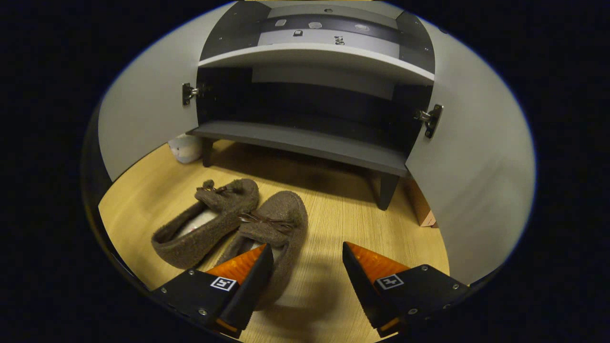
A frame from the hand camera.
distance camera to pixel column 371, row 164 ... 24.4 centimetres
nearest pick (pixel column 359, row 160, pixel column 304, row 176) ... pixel column 359, row 160
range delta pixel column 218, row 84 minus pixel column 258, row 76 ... -13.7 centimetres
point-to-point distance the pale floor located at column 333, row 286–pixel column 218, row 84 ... 57.2 centimetres
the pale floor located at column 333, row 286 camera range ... 18.1 centimetres
